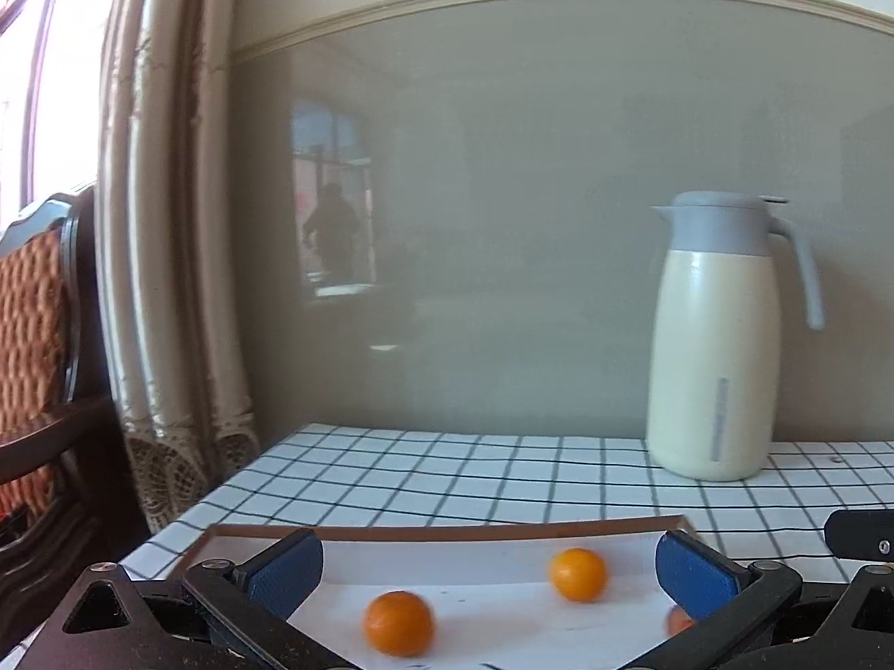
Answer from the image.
Input: If you use the tall cream jug as a reference, is the small orange oval fruit at pixel (576, 572) on the left or the right in the photo?
Output: left
Input: Is the width of the small orange oval fruit at pixel (576, 572) larger than 1 cm?
Output: yes
Input: vertically in the picture, does the small orange oval fruit at pixel (576, 572) go down or up to reach the tall cream jug?
Output: up
